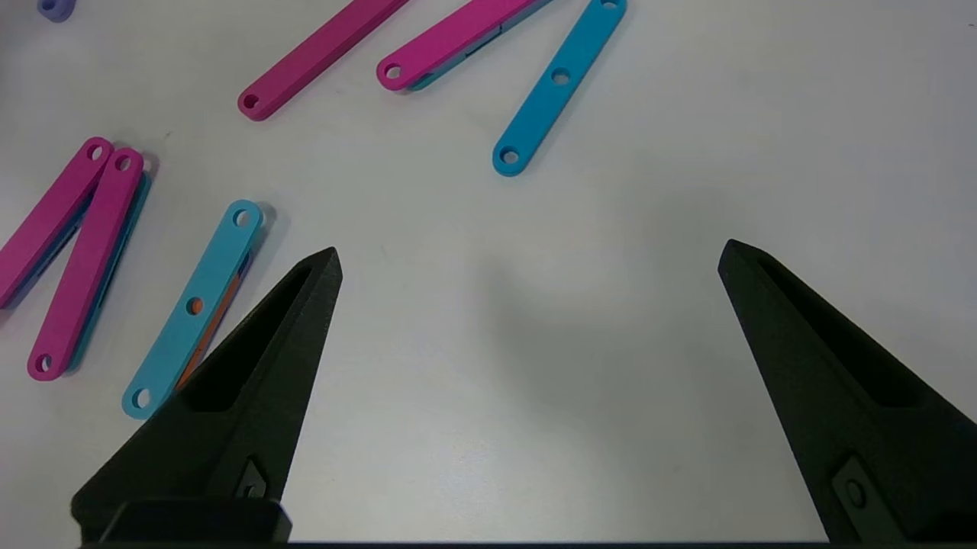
1. Splitting the image with a vertical line between the blue strip near [225, 254] and the pink strip near [56, 344], is the blue strip near [225, 254] in the left or right part?
right
2. If a pointer landed on the blue strip near [225, 254] when it was meant for the pink strip near [56, 344], which direction would correct it, right or left?
left
3. Suppose the picture is drawn on a screen starting at its top row. Which shows up first, the pink strip near [56, 344] or the blue strip near [225, 254]?
the blue strip
